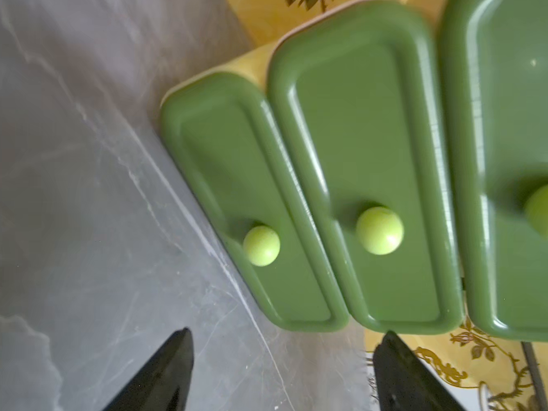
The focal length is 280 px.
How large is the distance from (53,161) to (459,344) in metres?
0.68

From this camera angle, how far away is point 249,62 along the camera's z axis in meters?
0.14

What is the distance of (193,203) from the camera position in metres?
0.19

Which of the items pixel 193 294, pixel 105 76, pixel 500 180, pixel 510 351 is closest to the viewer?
pixel 500 180

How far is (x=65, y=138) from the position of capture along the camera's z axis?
124 mm

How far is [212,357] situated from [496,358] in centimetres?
58.5

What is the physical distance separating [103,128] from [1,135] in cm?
4.1

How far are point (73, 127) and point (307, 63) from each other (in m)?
0.11

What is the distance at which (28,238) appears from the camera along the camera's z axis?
0.11 m

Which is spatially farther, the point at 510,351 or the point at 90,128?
the point at 510,351

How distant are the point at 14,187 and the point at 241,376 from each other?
17.8 cm

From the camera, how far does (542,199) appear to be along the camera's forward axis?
11.3 centimetres

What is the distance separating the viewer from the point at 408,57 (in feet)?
0.34

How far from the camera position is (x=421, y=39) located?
0.328 ft

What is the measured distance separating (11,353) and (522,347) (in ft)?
2.29

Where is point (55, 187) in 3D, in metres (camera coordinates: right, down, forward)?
(-0.093, -0.007, 0.118)

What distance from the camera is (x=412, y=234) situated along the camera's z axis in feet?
0.50

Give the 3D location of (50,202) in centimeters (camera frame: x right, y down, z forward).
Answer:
(-9.3, -0.1, 11.6)

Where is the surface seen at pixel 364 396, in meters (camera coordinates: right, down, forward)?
(0.157, 0.311, 0.492)

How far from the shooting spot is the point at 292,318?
22.8 centimetres

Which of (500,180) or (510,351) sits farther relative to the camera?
(510,351)

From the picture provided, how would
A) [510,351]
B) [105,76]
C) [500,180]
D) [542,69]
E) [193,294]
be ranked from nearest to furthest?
[542,69], [500,180], [105,76], [193,294], [510,351]
